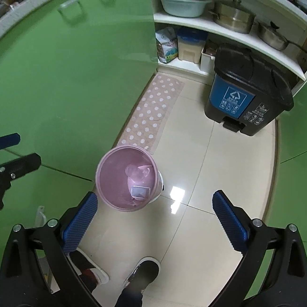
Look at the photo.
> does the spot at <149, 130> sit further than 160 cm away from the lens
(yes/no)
no
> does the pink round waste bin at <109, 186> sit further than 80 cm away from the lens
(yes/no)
no
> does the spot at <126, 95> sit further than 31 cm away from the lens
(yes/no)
yes
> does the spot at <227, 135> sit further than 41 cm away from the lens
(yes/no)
yes
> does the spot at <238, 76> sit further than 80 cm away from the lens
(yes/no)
no
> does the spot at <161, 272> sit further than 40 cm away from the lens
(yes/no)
yes
